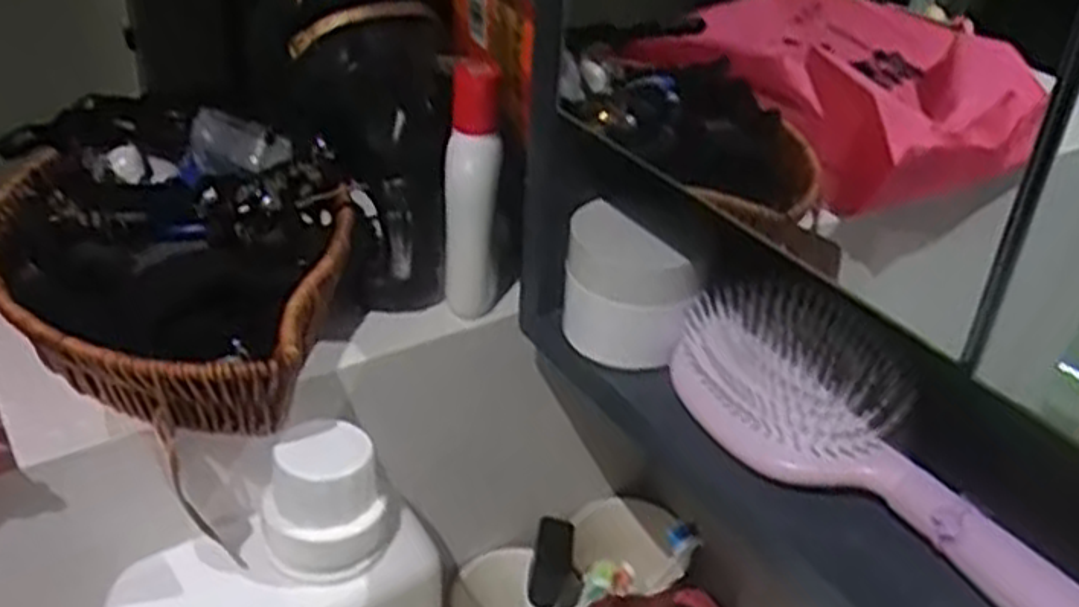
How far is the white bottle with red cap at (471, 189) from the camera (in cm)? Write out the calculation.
Opposite edges: (474, 59), (474, 320)
Real size ≈ 13.4 cm
Size in pixels = 320 − 59 = 261 px
Focal length ≈ 1040 px
Distance = focal length × real size ÷ size in pixels = 1040 × 13.4 ÷ 261 = 53.4 cm
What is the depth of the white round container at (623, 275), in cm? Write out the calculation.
Opposite edges: (607, 202), (607, 367)
Real size ≈ 7.7 cm
Size in pixels = 367 − 202 = 165 px
Distance = focal length × real size ÷ size in pixels = 1040 × 7.7 ÷ 165 = 48.5 cm
